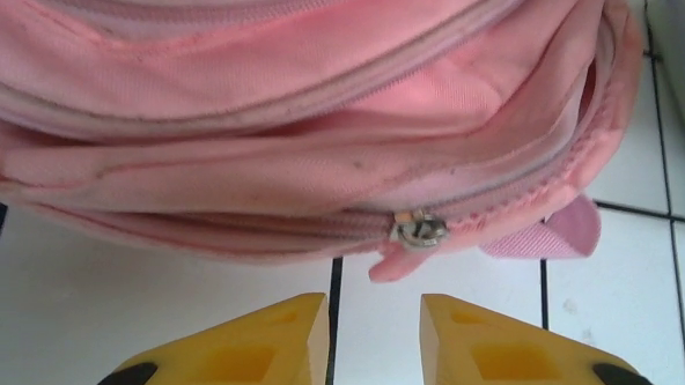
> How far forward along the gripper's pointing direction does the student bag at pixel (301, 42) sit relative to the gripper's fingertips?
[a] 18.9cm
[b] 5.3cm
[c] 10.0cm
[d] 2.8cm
[b] 5.3cm
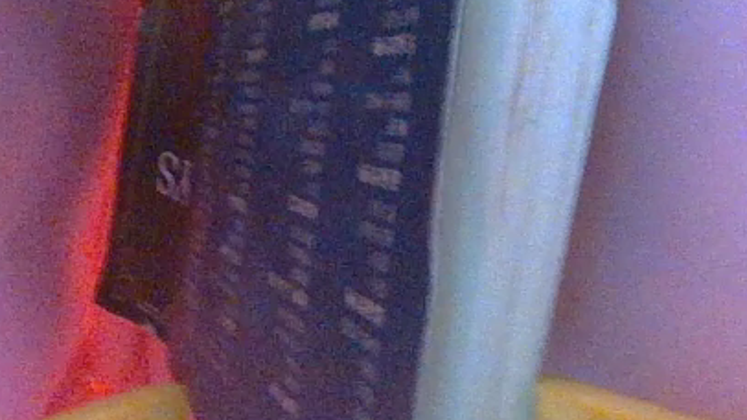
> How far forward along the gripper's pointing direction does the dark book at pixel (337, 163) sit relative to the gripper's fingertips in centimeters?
2.2cm.
